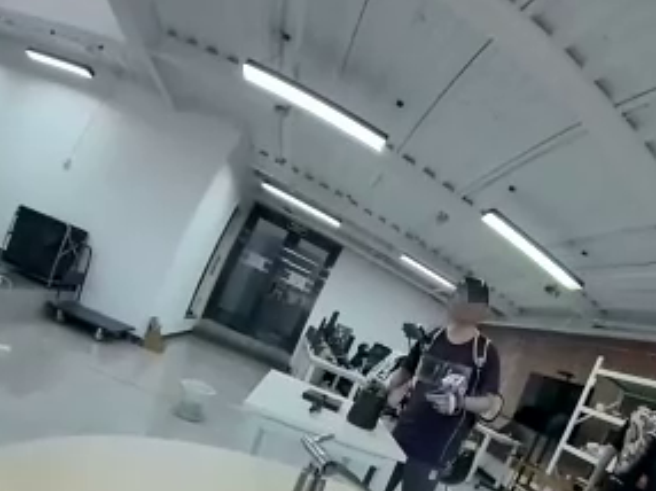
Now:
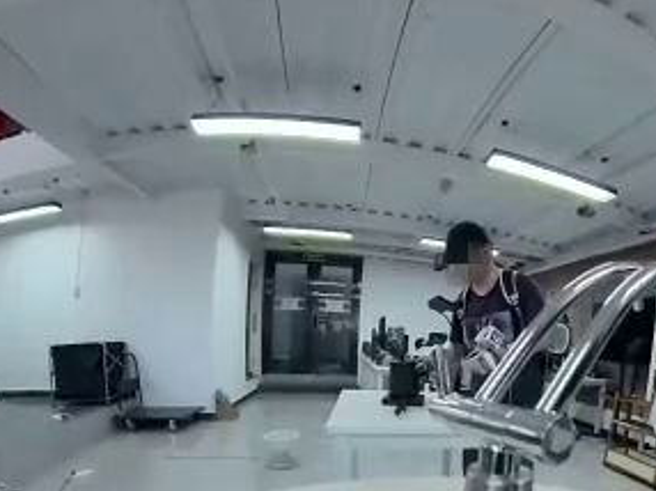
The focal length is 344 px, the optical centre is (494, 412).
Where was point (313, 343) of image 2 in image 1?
[262, 306]
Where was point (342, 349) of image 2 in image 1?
[288, 324]
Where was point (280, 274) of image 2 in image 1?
[260, 229]
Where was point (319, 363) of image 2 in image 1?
[260, 329]
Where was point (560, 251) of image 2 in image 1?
[522, 314]
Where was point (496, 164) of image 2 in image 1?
[490, 221]
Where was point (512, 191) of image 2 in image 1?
[496, 248]
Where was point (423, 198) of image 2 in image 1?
[417, 219]
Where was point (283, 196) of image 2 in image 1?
[294, 161]
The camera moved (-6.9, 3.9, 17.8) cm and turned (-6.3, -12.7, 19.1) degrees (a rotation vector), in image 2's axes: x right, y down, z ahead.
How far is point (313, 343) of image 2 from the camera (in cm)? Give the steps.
Match in image 1: (262, 306)
Lens distortion: too large to triangulate
Estimated depth ≈ 483.0 cm
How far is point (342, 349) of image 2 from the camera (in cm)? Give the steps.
Match in image 1: (288, 324)
Lens distortion: too large to triangulate
Estimated depth ≈ 502.6 cm
